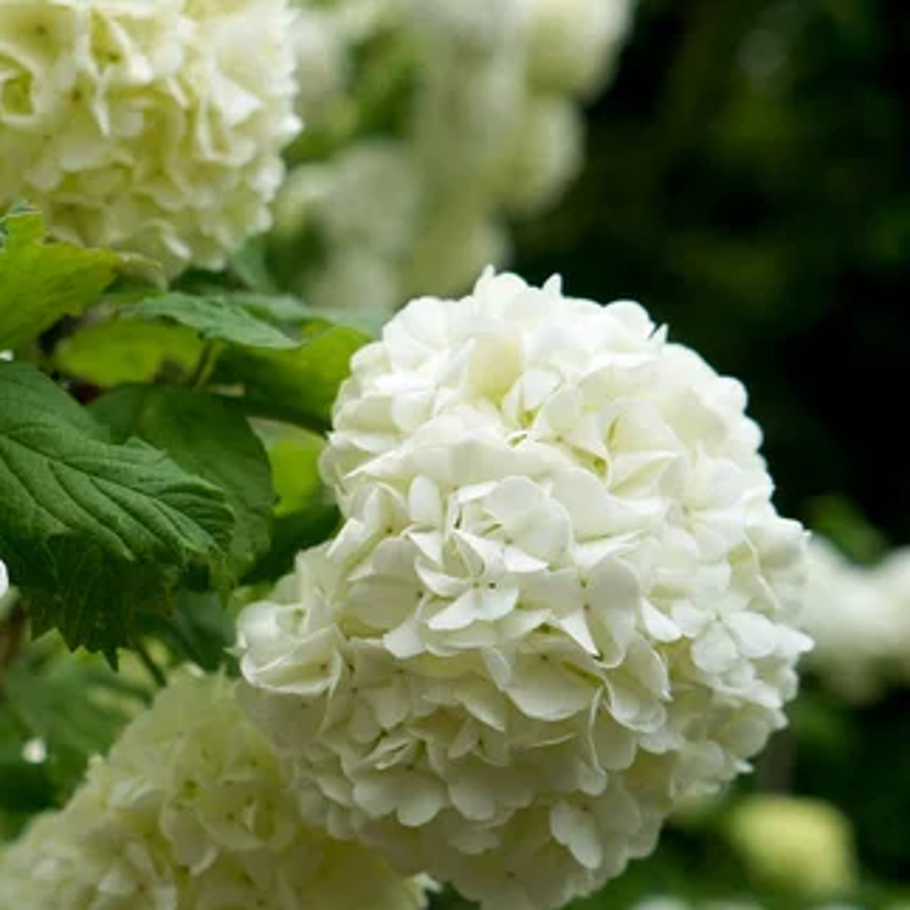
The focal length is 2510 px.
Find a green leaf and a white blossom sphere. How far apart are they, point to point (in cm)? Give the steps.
Green leaf: pixel (85, 514), depth ≈ 32.7 cm
White blossom sphere: pixel (528, 598), depth ≈ 31.4 cm
Difference in the image plane ≈ 5.7 cm
Depth difference = 32.7 - 31.4 = 1.3 cm
Total distance = √(difference in the image plane² + depth difference²) = √(5.7² + 1.3²) = 5.8 cm
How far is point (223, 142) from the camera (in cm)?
38.2
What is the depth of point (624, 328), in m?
0.337
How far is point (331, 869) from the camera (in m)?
0.363
